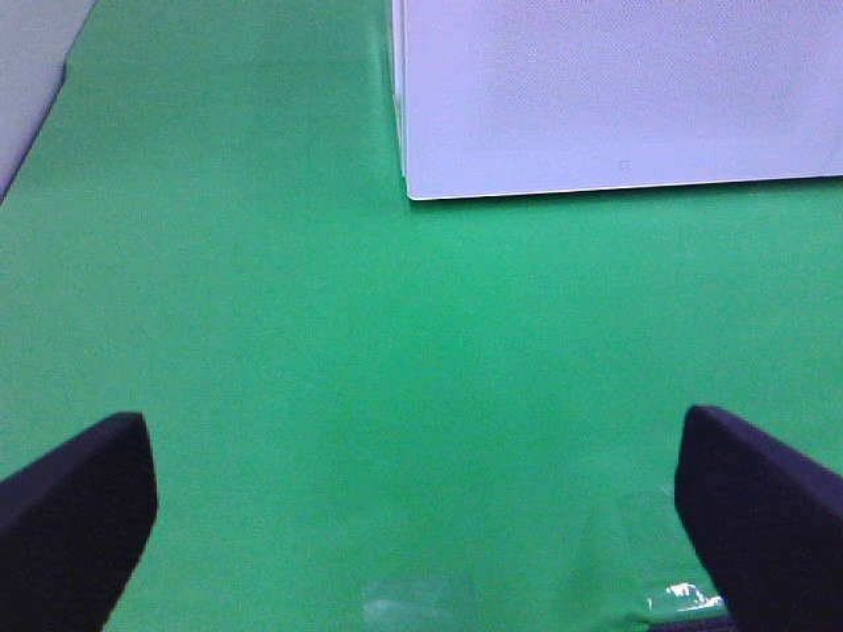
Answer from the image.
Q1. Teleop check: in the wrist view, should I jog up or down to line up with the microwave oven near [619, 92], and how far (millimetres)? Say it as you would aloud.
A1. Up by thirty-six millimetres.

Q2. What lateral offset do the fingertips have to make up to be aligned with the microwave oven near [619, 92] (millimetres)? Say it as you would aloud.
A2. Right by one hundred fifty-two millimetres.

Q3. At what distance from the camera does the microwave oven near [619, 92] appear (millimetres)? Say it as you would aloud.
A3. Four hundred seventy-eight millimetres.

